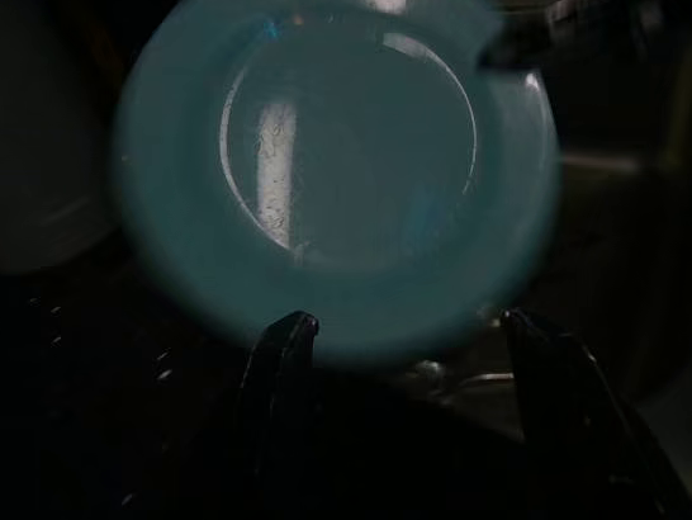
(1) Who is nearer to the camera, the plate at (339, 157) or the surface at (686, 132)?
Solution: The plate at (339, 157) is closest.
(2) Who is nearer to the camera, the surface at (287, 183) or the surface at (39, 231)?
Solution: The surface at (287, 183) is closest.
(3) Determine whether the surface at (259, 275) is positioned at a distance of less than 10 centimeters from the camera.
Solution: no
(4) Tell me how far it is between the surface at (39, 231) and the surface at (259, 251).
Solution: Looks like 14.1 centimeters.
